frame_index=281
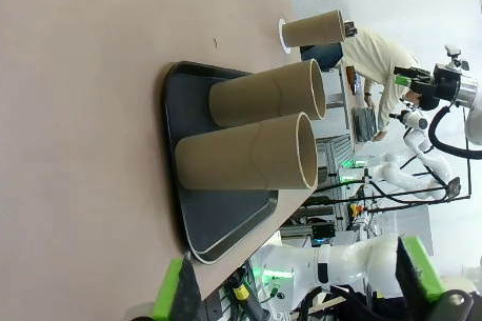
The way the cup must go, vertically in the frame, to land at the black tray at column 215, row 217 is down.
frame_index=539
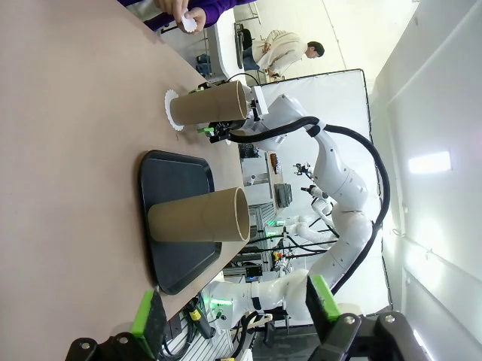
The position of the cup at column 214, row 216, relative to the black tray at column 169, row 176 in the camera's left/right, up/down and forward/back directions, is 10.2 centimetres right, 6.2 centimetres down and 15.1 centimetres back.
